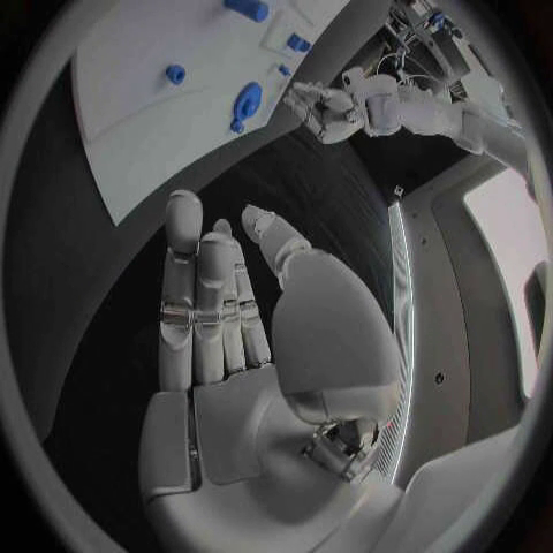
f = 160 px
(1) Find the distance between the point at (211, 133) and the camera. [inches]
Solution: 7.7 inches
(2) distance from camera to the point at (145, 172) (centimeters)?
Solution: 13.3 centimeters
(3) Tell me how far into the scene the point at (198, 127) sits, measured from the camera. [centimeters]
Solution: 16.4 centimeters
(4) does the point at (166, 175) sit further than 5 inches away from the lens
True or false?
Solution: true
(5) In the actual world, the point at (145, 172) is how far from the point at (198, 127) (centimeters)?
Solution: 8.9 centimeters
